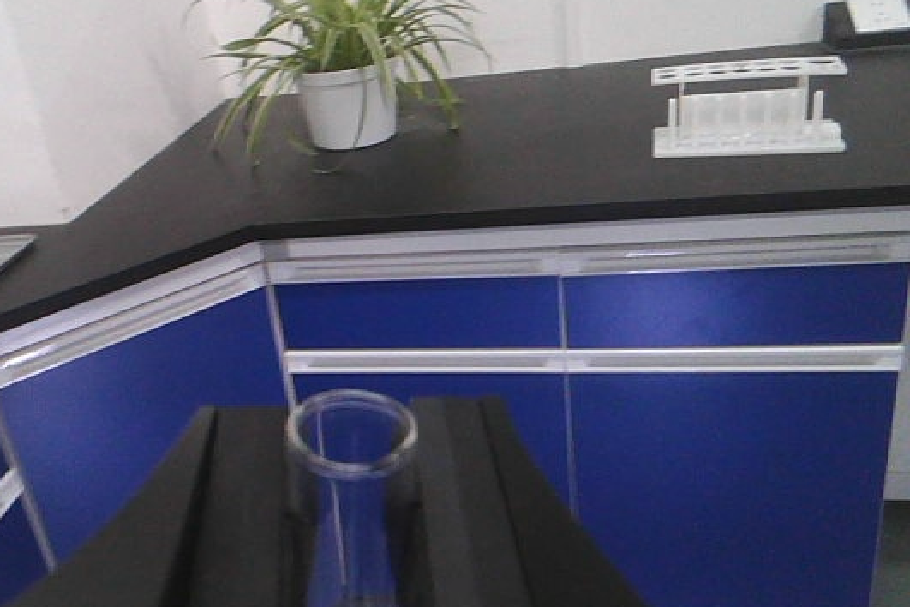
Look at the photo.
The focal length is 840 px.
**Question:** What's the white pot's width?
**Answer:** about 0.5 feet

**Question:** Between the white rack at column 742, row 122 and the white pot at column 350, row 108, how far is it?
**Answer:** about 1.8 feet

**Question:** Nearer to camera: the white pot, or the white rack?
**Answer:** the white rack

